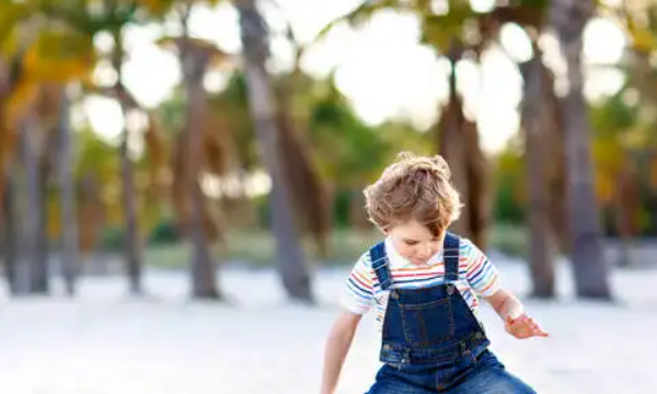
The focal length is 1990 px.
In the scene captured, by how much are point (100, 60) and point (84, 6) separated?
3.66ft

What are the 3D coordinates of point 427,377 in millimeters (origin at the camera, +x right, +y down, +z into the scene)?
(289, 526, 5803)

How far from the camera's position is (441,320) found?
19.0ft

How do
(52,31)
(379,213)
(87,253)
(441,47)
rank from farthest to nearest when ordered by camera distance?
(87,253) → (52,31) → (441,47) → (379,213)

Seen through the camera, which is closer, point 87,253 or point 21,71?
point 21,71

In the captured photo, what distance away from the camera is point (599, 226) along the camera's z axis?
2653 centimetres

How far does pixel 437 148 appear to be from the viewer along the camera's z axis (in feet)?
92.2

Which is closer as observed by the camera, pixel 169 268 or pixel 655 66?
pixel 655 66

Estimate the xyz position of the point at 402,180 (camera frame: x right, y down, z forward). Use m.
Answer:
(0.21, -0.05, 5.61)

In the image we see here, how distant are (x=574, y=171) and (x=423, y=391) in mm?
20570

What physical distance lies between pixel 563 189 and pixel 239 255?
4267 centimetres

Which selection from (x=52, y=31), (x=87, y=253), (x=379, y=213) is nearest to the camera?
(x=379, y=213)

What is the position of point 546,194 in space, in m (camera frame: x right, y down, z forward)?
(3.14, -0.04, 28.55)

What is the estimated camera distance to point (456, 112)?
89.9ft

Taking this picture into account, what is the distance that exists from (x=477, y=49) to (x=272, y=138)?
323cm

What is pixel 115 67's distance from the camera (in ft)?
114

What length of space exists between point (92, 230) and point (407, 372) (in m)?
58.0

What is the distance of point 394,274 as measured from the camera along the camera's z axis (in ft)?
19.1

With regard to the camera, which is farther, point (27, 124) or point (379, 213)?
point (27, 124)

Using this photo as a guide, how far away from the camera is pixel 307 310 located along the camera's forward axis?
1069 inches

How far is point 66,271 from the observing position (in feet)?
126

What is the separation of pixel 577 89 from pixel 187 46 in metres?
7.44

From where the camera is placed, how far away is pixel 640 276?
49.0 meters
